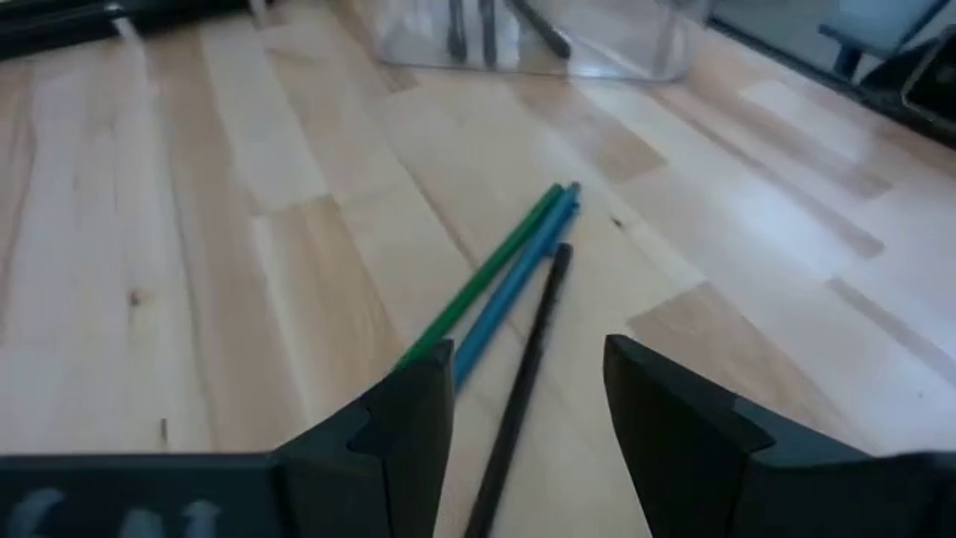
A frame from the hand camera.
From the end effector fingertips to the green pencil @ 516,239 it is 5 inches.
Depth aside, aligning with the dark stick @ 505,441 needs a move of 0 inches to the left and 2 inches down.
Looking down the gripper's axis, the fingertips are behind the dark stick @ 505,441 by 2 inches.
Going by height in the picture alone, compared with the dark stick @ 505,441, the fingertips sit higher.
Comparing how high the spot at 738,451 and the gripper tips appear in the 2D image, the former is lower.
